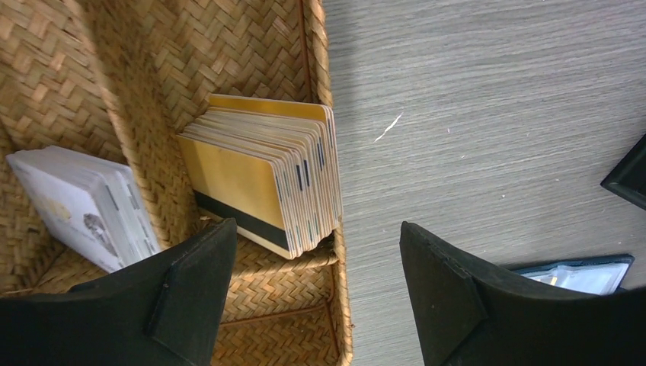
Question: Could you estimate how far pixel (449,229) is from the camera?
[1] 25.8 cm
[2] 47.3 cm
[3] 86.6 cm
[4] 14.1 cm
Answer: [1]

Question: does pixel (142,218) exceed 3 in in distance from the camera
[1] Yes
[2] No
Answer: [1]

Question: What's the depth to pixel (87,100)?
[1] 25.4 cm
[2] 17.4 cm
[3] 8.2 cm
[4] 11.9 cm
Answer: [2]

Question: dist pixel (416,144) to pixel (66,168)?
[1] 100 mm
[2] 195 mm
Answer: [2]

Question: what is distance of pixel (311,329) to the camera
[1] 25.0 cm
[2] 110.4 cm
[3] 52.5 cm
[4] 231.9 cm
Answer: [1]

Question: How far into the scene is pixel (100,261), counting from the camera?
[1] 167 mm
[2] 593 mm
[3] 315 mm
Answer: [1]

